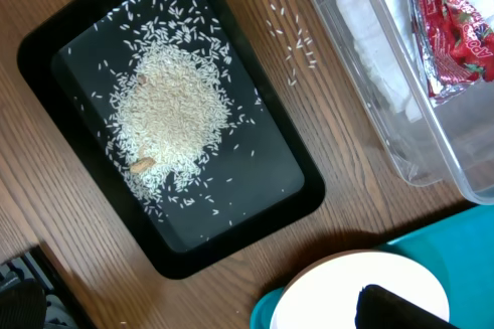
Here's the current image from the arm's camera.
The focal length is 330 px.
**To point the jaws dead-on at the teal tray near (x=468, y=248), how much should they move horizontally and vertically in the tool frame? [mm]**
right by 284 mm; down by 142 mm

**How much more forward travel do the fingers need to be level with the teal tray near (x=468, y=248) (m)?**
about 0.208 m

